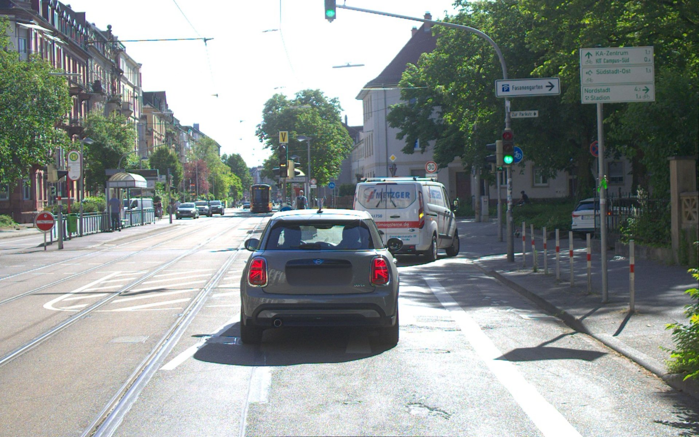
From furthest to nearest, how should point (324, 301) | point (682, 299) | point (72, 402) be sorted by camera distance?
point (682, 299), point (324, 301), point (72, 402)

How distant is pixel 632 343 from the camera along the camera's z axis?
1335cm

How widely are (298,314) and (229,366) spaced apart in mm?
1455

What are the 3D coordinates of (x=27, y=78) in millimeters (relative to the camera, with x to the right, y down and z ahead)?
(-18211, -7654, 71034)

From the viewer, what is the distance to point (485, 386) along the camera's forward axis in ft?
33.4

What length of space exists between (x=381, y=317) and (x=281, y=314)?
3.29ft

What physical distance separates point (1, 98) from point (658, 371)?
198 feet

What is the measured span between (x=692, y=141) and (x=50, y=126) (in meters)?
58.0

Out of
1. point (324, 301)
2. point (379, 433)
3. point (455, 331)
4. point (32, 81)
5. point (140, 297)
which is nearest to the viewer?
point (379, 433)

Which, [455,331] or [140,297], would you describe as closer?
[455,331]

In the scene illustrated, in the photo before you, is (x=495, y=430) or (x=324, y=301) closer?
(x=495, y=430)

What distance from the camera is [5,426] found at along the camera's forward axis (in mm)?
8222

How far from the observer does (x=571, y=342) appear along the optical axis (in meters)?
13.6

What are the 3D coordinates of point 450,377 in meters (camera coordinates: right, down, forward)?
(0.88, 1.40, 10.73)

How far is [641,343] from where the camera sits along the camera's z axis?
13338mm

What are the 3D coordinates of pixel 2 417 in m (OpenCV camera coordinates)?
(-2.39, 1.39, 8.63)

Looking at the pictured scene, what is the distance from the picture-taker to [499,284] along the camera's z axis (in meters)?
21.8

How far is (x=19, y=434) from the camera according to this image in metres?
7.92

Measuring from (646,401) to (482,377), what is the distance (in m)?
1.59

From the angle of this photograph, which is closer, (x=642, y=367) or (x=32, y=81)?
(x=642, y=367)

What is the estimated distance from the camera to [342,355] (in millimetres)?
12089

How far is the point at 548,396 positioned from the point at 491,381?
0.77 meters

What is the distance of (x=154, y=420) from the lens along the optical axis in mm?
8390
